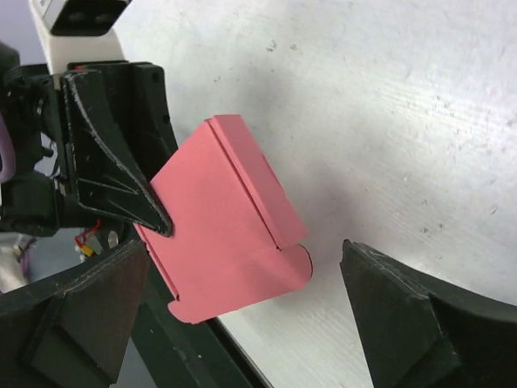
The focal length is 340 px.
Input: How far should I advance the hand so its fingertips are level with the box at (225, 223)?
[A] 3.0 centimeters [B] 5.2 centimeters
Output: A
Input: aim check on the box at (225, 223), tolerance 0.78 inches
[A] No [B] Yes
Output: A
